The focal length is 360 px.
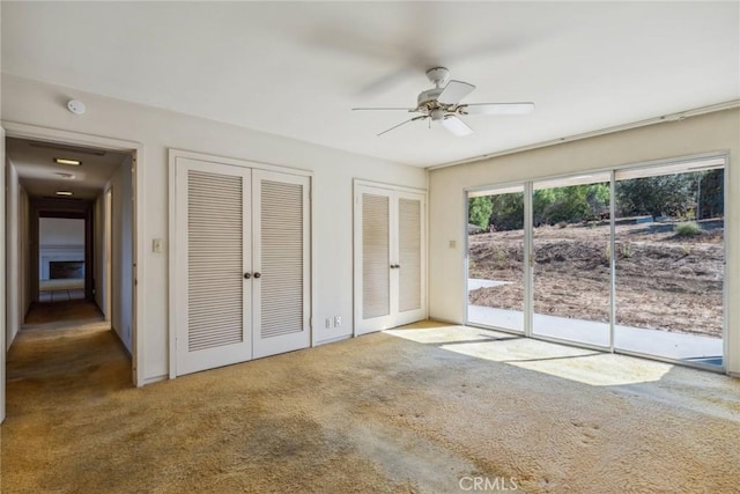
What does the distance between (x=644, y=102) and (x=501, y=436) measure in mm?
3153

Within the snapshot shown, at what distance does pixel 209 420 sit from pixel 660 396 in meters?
3.59

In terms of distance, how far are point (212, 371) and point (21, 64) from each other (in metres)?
2.85

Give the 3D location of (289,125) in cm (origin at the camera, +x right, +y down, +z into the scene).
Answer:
(-85, -128, 377)

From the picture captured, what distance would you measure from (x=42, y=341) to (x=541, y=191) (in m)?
6.79

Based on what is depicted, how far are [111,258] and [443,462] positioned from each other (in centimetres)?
545

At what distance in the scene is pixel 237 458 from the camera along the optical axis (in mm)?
2121

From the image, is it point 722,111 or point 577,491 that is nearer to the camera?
point 577,491

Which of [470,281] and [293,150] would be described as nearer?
[293,150]

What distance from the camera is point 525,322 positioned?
4.82 meters

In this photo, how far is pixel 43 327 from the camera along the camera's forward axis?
5.34 meters

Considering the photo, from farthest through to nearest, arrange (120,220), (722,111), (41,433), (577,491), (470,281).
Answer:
(470,281), (120,220), (722,111), (41,433), (577,491)

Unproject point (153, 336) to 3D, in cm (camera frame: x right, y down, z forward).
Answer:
(-199, 82, 327)

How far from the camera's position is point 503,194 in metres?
5.10

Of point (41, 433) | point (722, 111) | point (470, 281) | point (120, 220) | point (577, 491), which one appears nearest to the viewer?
point (577, 491)

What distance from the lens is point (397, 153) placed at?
4.88 metres

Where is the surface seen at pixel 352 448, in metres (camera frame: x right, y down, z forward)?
(-0.11, 1.26, 2.23)

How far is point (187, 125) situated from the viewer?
3.45m

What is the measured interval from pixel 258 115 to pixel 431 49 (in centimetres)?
187

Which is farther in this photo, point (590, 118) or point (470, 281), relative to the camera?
point (470, 281)

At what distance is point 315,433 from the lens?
2404 millimetres

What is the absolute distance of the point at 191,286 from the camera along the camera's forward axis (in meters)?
3.46

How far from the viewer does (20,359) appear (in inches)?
153
